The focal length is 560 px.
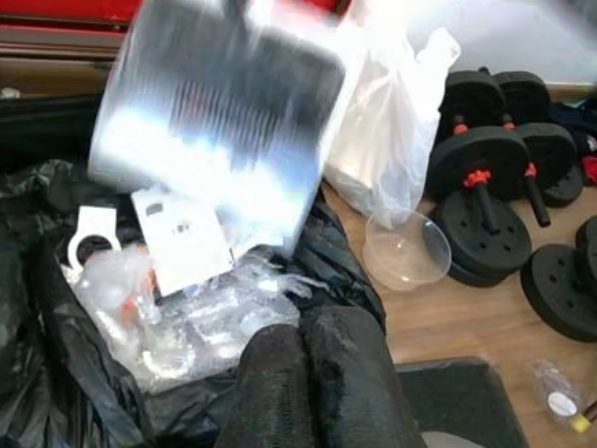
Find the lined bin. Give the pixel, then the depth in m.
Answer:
[8, 331], 0.539 m

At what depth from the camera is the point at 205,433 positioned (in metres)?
0.617

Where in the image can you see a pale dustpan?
(223,110)

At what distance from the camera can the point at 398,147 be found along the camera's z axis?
3.403ft

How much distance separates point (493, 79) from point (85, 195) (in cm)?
90.3

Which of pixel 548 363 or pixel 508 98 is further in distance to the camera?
pixel 508 98

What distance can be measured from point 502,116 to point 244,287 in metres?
0.802

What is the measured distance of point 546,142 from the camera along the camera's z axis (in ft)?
3.710

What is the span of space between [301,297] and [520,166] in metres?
0.640

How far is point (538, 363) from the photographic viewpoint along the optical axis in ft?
3.356

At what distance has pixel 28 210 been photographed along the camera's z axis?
645 millimetres

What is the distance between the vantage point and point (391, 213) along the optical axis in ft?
3.519

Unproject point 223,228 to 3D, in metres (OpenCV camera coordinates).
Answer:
(-0.096, 0.006, 0.705)

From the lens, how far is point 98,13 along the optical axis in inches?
33.77

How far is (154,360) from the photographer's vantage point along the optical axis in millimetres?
624

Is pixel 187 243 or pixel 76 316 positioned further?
pixel 187 243

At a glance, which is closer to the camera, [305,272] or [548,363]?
[305,272]

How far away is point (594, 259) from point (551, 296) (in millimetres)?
140

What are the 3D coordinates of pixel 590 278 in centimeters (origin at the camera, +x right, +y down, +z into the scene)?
(58.1, 10.9, 112.4)
